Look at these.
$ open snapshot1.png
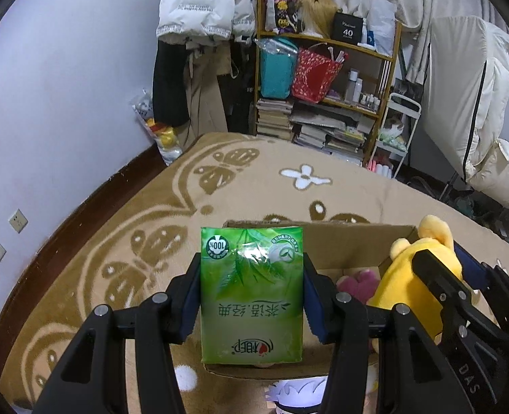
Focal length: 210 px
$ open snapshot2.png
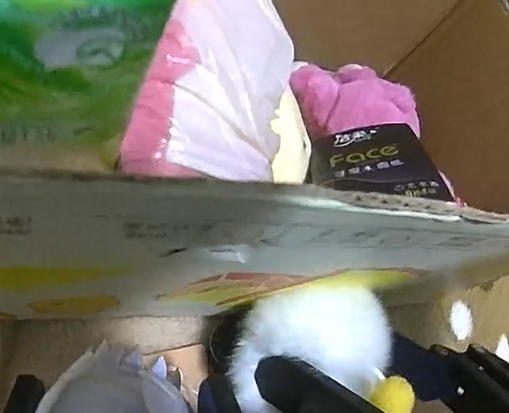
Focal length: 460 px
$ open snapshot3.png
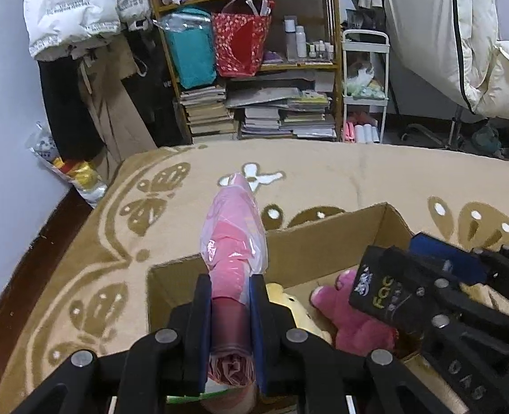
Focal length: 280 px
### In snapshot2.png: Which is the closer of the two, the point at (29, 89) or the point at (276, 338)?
the point at (29, 89)

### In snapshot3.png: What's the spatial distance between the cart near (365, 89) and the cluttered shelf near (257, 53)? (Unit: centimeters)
45.4 centimetres

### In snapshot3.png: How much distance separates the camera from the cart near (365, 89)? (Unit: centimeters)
99.4 centimetres

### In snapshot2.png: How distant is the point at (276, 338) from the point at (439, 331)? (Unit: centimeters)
13.9 centimetres

